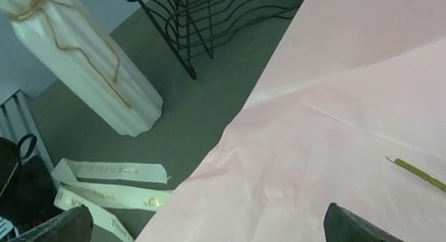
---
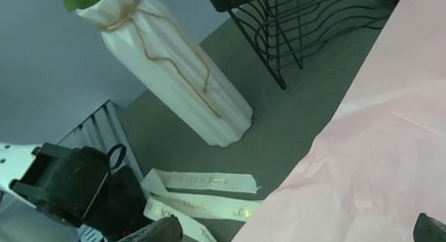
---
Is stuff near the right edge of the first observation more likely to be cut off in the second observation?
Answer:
yes
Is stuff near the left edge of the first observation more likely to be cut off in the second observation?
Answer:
no
